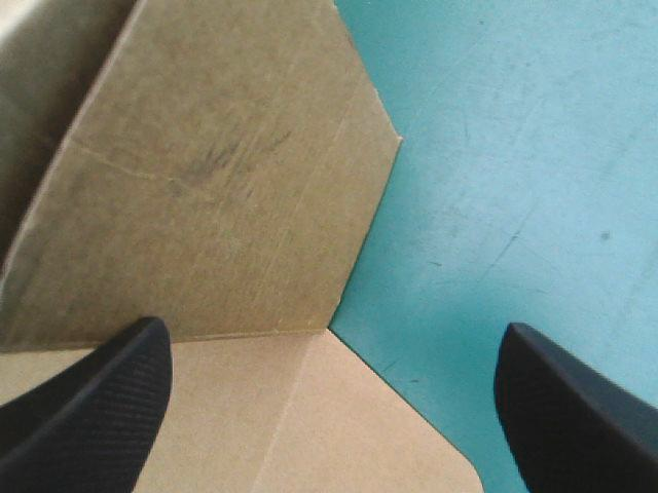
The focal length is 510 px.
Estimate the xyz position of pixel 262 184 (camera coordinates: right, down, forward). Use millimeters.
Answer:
(-18, -11, 144)

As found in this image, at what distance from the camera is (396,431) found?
23.5 cm

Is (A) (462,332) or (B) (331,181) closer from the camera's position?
(B) (331,181)

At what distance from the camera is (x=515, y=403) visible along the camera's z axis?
11.0 cm

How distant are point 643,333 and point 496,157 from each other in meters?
0.097

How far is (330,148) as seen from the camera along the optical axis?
175 mm

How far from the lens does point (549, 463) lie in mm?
96

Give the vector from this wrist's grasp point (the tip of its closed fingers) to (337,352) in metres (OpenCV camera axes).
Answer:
(0.003, 0.031, 0.124)

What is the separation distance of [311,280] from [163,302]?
0.089 m

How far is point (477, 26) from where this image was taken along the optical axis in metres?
0.250

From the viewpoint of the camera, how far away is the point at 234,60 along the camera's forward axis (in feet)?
0.368

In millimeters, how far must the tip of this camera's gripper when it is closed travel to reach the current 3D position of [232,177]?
51

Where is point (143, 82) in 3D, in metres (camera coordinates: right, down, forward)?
(-0.034, -0.026, 0.093)

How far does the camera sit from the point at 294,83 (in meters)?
0.138

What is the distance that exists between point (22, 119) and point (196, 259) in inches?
2.30

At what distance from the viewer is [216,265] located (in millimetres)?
139

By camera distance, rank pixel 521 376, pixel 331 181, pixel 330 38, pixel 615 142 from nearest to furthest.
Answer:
pixel 521 376, pixel 330 38, pixel 331 181, pixel 615 142

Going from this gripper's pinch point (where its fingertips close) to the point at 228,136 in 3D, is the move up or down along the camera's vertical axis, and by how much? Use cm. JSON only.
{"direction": "up", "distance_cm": 5.3}

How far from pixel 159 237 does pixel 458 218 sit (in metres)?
0.161

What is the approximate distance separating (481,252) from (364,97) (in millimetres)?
98

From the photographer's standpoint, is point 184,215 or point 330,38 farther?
point 330,38

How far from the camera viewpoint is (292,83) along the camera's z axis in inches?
5.37

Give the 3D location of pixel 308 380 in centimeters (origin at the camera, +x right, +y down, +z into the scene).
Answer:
(-0.9, 7.7, 24.8)

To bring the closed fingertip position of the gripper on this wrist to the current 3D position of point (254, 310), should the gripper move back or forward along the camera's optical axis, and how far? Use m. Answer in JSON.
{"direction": "forward", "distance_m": 0.049}

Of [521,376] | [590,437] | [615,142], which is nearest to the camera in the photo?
[590,437]

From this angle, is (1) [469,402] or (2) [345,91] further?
(1) [469,402]
